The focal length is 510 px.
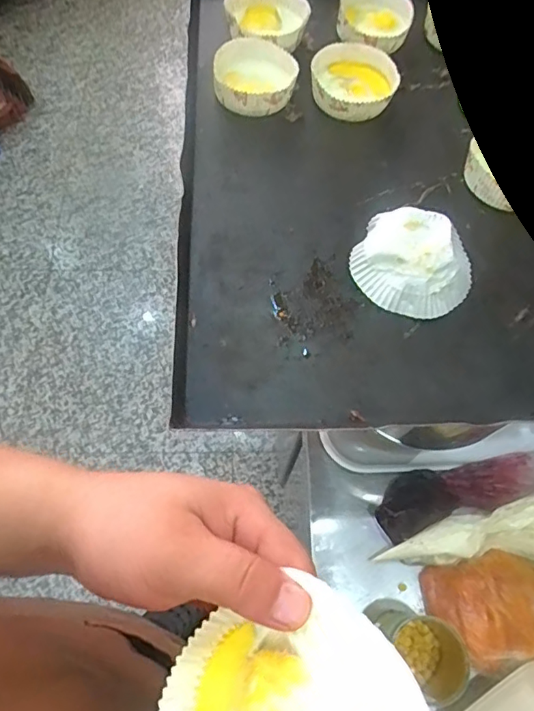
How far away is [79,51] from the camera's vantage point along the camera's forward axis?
2.282 m

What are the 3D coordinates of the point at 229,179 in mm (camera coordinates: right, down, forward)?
(-38, -180, 527)

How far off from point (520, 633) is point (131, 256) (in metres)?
1.548

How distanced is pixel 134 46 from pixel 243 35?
205.4 cm

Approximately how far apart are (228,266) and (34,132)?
6.344 feet

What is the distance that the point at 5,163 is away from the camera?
6.288ft

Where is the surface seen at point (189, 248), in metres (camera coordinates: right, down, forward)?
(-0.073, -0.101, 0.483)

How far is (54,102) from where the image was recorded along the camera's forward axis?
2.070 meters

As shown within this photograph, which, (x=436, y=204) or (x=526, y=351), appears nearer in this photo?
(x=526, y=351)

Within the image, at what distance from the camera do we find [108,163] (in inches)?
76.83

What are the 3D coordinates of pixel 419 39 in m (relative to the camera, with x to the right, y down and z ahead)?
(0.193, -0.399, 0.649)

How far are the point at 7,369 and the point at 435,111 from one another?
139.3 centimetres

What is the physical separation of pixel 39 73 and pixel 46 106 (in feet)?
0.864

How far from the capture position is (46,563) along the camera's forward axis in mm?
269

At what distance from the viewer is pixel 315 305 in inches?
18.45

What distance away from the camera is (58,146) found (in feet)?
6.539

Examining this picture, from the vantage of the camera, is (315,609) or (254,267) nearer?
(315,609)

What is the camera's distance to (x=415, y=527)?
595mm

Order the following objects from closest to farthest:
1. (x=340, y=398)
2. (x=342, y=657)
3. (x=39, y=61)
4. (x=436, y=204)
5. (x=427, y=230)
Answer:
(x=342, y=657) → (x=340, y=398) → (x=427, y=230) → (x=436, y=204) → (x=39, y=61)

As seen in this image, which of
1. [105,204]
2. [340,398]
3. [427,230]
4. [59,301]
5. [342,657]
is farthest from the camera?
[105,204]

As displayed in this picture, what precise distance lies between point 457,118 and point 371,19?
167mm

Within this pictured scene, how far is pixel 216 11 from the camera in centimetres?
68.1
